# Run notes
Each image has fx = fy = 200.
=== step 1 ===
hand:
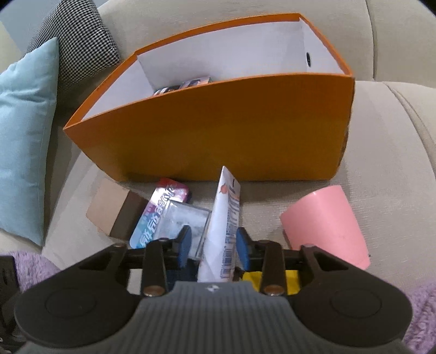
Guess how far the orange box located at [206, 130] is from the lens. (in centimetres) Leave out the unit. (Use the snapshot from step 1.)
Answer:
15.6
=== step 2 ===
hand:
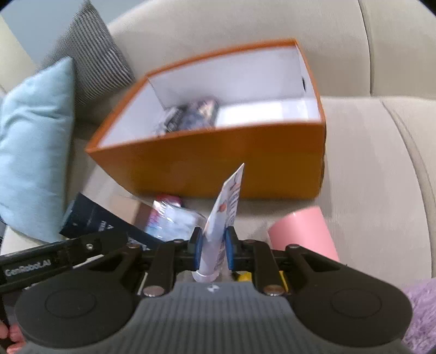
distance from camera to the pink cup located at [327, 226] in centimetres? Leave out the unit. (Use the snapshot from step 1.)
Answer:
12.8
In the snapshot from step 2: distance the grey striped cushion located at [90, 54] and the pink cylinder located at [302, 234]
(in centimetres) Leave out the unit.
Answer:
50.8
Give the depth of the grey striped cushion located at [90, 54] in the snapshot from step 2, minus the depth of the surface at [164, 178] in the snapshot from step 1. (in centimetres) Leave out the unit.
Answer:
8.5
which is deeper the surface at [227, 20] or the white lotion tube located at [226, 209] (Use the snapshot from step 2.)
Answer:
surface at [227, 20]
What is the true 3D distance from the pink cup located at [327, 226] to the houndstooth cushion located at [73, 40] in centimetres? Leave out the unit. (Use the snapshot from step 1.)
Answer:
51.5
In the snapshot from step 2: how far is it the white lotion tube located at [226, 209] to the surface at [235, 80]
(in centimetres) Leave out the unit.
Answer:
28.3
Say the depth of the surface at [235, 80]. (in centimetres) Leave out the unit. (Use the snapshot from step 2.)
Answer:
32.8
